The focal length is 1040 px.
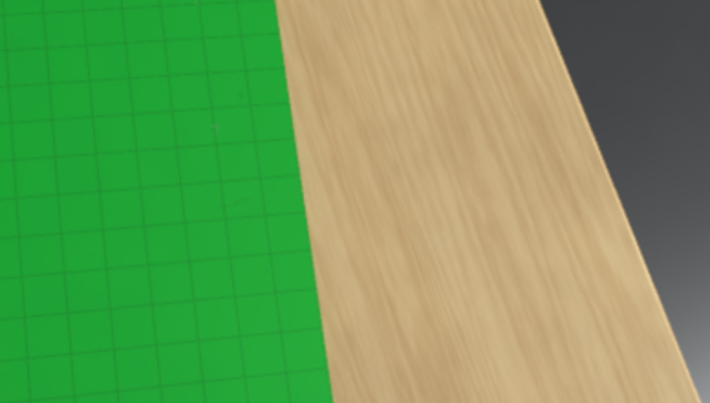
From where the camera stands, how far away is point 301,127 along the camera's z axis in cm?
36.3

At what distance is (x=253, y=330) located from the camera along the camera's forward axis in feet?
1.09

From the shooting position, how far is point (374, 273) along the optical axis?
34.9 cm

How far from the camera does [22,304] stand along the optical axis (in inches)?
12.74

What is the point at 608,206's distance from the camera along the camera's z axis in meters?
0.37

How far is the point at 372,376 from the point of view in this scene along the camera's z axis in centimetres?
33.6

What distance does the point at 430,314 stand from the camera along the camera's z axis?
347 mm

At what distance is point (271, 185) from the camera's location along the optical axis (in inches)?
13.88
